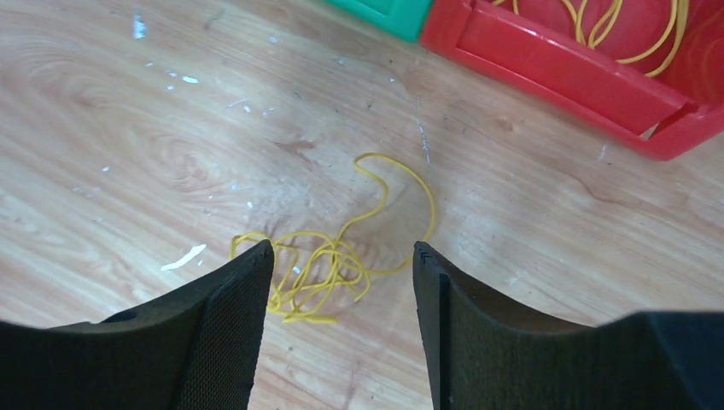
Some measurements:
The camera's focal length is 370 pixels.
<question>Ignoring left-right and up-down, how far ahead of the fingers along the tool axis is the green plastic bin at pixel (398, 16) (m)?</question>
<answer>0.080</answer>
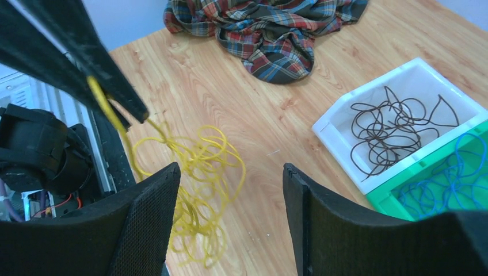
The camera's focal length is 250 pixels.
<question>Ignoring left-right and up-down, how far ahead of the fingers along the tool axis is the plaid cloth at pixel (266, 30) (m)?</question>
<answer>0.364</answer>
